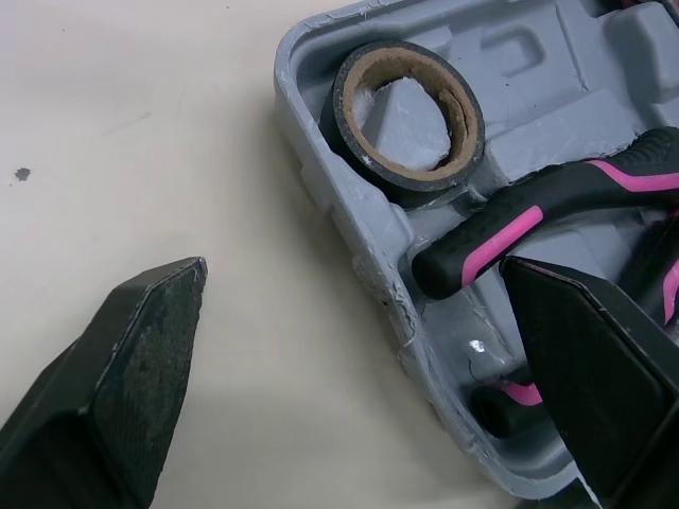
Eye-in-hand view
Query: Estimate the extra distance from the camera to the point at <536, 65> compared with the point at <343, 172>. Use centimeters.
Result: 4 centimeters
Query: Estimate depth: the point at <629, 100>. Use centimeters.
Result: 14 centimeters
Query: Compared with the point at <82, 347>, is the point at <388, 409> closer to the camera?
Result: no
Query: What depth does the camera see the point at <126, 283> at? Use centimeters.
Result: 8 centimeters
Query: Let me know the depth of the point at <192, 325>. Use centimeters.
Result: 9 centimeters
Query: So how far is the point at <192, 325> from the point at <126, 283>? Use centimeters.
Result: 2 centimeters
